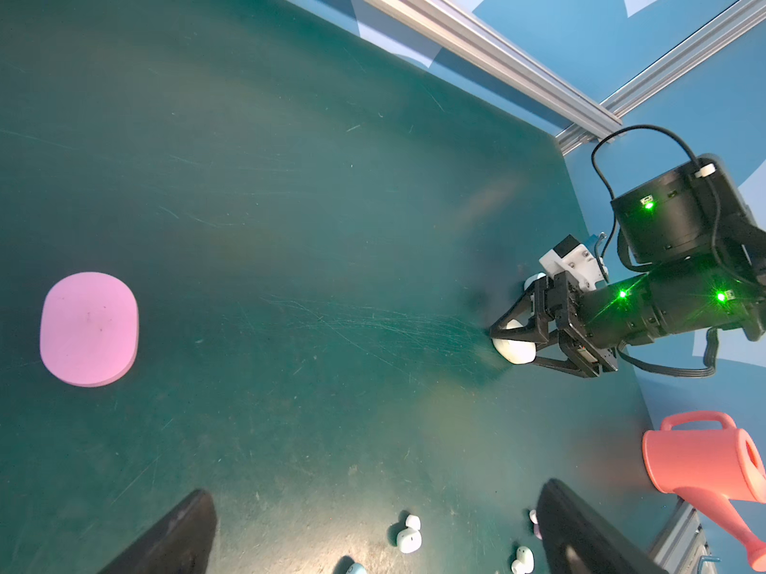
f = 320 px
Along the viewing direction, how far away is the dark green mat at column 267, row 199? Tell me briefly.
Looks like 276 millimetres.
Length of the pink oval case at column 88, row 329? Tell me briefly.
Somewhere around 59 millimetres.
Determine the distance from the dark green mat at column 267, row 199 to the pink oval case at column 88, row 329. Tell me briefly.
Looks like 156 millimetres.
